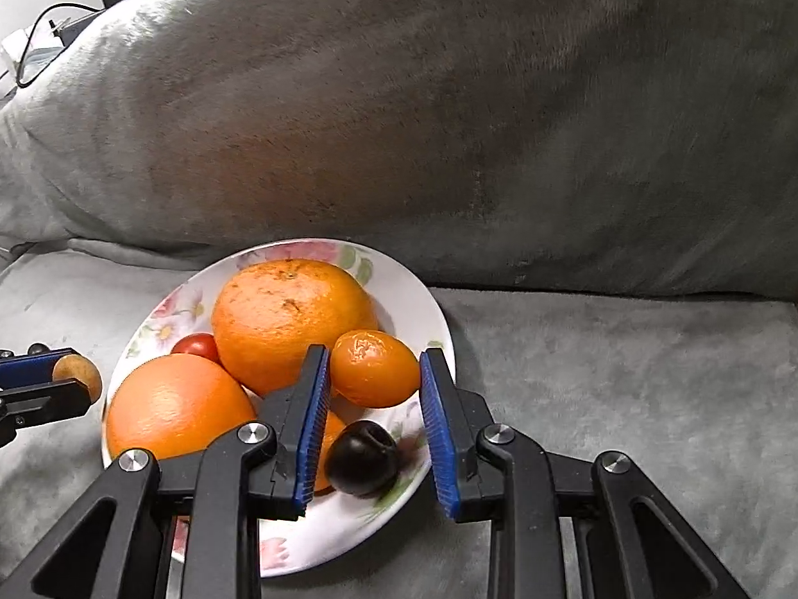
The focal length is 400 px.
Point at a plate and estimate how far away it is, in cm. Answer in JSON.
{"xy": [337, 520], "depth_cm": 11.7}
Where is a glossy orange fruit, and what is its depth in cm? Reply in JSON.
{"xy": [283, 306], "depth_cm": 14.7}
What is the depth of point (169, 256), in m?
0.299
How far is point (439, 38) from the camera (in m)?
0.130
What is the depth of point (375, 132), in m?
0.166
